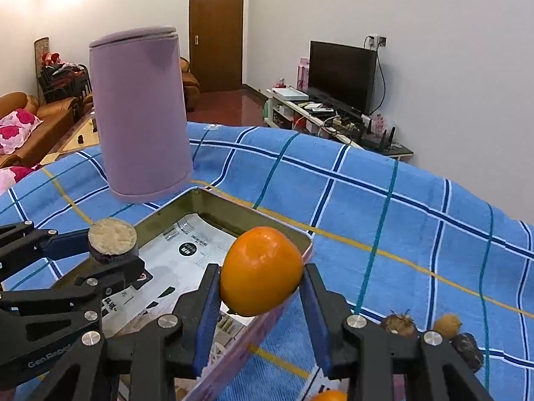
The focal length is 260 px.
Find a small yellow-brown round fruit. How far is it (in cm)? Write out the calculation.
Position in the image: (262, 270)
Edge pixels: (226, 304), (290, 240)
Size in the image = √((290 − 226)² + (304 − 240)²) = 91 px
Real size ≈ 3.8 cm
Distance from the camera = focal length × real size / size in the image = 260 × 3.8 / 91 = 10.9 cm
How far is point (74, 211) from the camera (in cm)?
30.5
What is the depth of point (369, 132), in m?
1.44
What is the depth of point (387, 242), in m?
0.27
